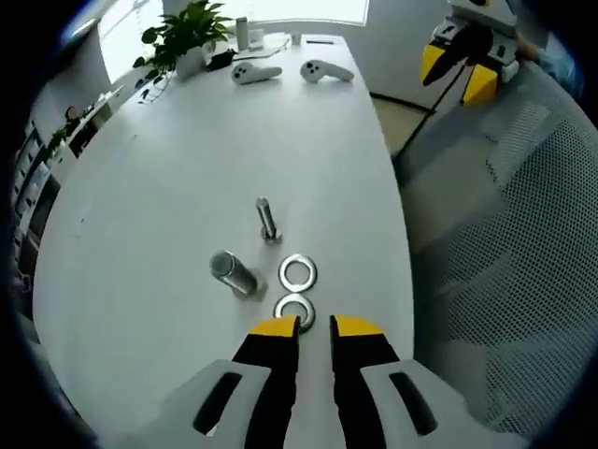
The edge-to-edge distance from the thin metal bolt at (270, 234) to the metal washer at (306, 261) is 2.0 cm.
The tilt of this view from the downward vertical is 29°.
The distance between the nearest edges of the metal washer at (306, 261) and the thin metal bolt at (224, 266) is 2.0 cm.
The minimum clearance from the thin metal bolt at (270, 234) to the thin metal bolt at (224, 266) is 3.9 cm.
